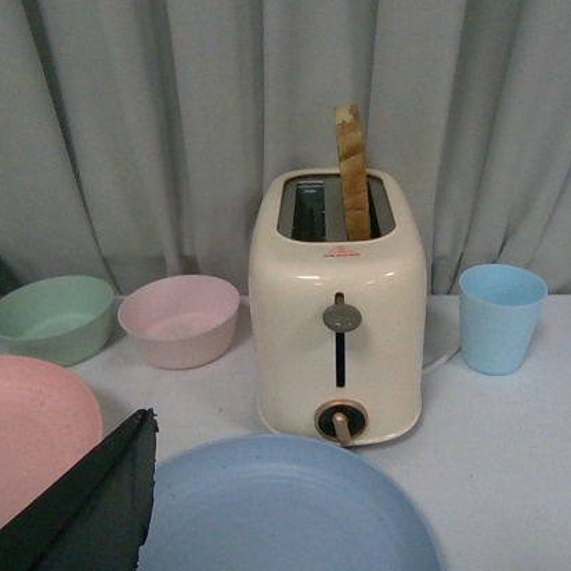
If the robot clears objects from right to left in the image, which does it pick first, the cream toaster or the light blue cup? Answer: The light blue cup.
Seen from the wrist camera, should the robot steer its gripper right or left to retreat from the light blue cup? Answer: Left.
